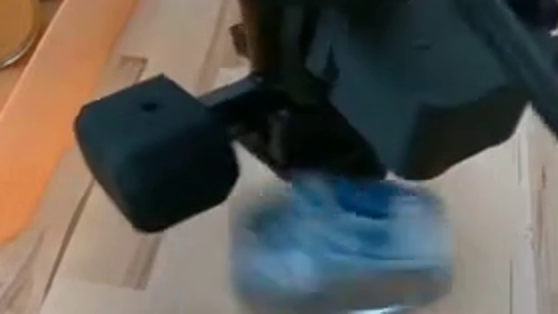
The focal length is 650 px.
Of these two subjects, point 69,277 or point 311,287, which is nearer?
point 311,287

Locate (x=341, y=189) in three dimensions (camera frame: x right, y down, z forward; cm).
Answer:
(2.2, 1.2, 22.9)

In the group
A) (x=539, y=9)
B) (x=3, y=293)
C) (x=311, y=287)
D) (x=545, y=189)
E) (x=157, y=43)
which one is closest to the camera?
(x=539, y=9)

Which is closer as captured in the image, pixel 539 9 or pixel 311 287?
pixel 539 9

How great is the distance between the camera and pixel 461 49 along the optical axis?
0.181 meters

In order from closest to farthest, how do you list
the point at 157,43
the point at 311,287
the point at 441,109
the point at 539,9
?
the point at 441,109
the point at 539,9
the point at 311,287
the point at 157,43

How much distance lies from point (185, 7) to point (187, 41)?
0.034m

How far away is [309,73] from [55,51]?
15.6 centimetres

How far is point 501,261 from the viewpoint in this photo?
0.306m

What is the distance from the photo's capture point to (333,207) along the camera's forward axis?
225mm

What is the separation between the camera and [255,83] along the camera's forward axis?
0.231m

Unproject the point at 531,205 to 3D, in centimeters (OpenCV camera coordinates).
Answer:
(12.7, 2.5, 33.0)

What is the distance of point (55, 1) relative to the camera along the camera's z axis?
419 millimetres

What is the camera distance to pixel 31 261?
0.299 m

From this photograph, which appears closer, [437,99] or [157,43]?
[437,99]

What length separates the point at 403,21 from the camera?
18.8cm

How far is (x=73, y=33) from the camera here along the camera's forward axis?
0.329 metres

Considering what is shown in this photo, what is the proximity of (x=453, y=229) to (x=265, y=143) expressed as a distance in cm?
12.8

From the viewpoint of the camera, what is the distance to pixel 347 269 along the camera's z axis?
0.718ft

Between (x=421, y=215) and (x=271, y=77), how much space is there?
0.073 metres

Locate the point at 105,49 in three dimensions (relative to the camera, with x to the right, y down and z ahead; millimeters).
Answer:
(-101, -62, 385)

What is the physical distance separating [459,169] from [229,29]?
0.167m

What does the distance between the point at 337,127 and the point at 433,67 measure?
0.204 feet
